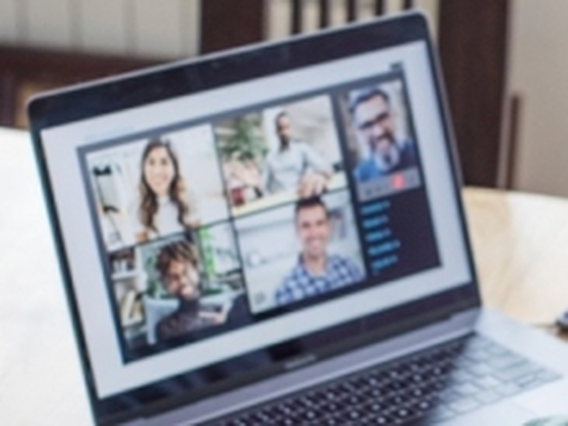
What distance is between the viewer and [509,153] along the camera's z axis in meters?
2.75

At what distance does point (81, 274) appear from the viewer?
130 centimetres

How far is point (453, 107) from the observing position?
74.9 inches

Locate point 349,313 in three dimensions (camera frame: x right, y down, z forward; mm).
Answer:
(50, 76, 1417)

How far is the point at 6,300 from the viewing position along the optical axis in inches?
61.0

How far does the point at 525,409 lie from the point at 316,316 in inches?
6.8

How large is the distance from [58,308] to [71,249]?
0.25 metres

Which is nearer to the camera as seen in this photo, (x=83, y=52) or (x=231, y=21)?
(x=231, y=21)

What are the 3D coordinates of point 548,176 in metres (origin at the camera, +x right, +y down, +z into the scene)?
(0.40, -0.06, 2.83)

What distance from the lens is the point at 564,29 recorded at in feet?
8.96

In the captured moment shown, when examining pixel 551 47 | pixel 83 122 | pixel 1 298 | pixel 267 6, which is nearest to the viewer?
pixel 83 122

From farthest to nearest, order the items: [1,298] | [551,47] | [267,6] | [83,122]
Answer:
[551,47] > [267,6] > [1,298] > [83,122]

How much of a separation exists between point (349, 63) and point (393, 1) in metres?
1.43

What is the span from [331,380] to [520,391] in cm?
14

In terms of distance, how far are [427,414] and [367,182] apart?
196 millimetres

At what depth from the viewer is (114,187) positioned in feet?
4.32

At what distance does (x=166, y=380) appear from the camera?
1.33 m

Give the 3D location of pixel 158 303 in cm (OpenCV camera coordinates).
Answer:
(-9, 6, 133)

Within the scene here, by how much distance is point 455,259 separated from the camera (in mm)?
1477

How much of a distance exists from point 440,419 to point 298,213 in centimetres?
19

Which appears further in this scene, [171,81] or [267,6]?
[267,6]

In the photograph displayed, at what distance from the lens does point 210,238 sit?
135 centimetres

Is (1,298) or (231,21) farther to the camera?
(231,21)
